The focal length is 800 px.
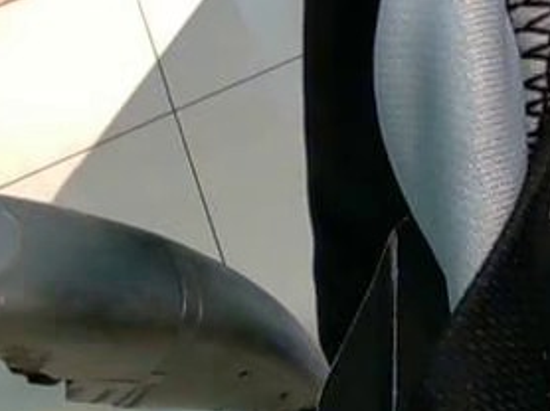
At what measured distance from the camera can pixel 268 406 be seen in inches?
20.63

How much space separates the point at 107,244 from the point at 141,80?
0.95 metres

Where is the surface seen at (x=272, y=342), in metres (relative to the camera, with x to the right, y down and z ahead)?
(0.000, 0.082, 0.501)

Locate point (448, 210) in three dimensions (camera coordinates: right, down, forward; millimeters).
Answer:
(15, 0, 69)

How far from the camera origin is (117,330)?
0.41 metres

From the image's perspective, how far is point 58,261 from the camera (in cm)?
39.7

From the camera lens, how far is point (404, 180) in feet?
0.25

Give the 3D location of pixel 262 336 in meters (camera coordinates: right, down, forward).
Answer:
(-0.006, 0.077, 0.493)

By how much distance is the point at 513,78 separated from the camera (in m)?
0.07

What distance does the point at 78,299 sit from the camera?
39.8 cm

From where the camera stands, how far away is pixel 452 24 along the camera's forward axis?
2.75 inches

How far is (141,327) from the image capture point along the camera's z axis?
423 millimetres

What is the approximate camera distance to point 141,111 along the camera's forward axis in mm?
1295
